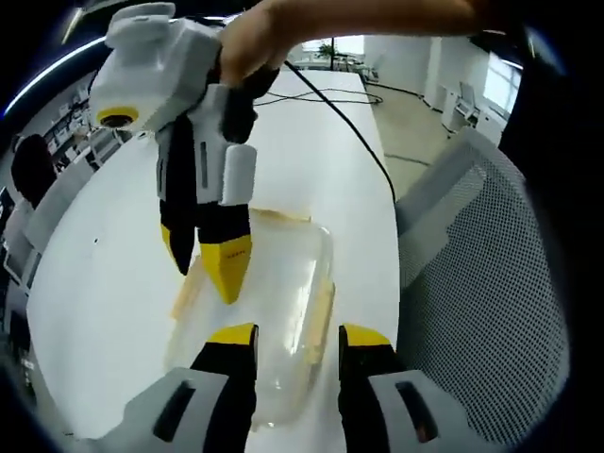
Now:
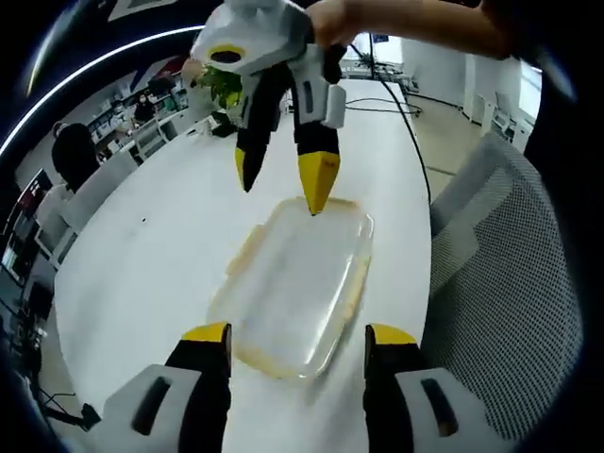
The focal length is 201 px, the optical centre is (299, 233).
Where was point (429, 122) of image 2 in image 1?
[390, 111]
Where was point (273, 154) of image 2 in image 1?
hidden
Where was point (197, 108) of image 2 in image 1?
hidden
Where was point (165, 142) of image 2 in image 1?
[120, 144]
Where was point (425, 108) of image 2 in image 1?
[385, 97]
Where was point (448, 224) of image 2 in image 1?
[416, 223]
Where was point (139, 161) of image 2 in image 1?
[95, 168]
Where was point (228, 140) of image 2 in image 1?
hidden
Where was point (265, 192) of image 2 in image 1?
hidden
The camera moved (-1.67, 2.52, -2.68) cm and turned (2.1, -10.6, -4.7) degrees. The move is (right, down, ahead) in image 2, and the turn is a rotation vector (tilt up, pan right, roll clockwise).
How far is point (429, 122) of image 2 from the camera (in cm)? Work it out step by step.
Same point in image 1: (390, 111)
Lens distortion: too large to triangulate
Depth by eye ~ 247.5 cm
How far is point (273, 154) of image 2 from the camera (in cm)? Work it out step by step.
Same point in image 1: hidden, so can't triangulate
Depth by eye ~ 46.2 cm
